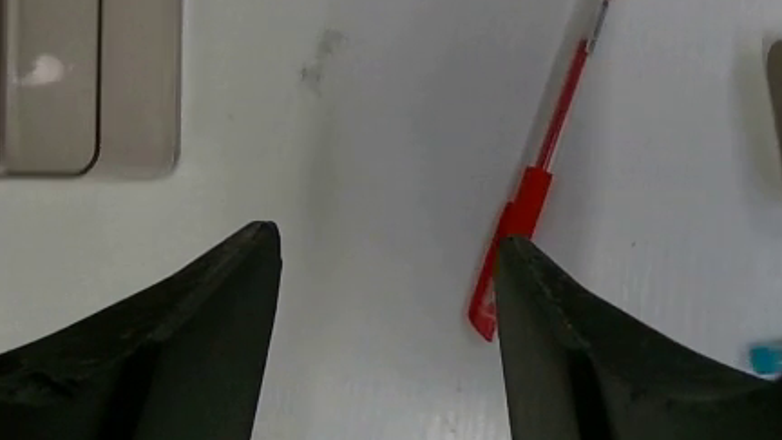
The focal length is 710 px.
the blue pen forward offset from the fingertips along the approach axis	26 millimetres
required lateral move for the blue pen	Right
